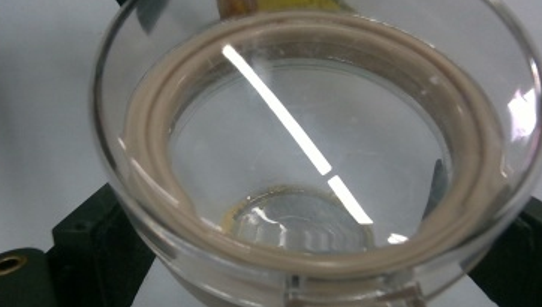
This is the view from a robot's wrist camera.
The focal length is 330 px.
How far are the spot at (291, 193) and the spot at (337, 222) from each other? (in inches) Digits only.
1.2
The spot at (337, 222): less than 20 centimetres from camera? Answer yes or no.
Yes.
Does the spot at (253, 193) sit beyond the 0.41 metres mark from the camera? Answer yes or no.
No.
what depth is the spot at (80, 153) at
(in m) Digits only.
0.188
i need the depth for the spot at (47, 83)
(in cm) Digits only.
23.1
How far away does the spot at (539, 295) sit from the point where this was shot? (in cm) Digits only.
6.6
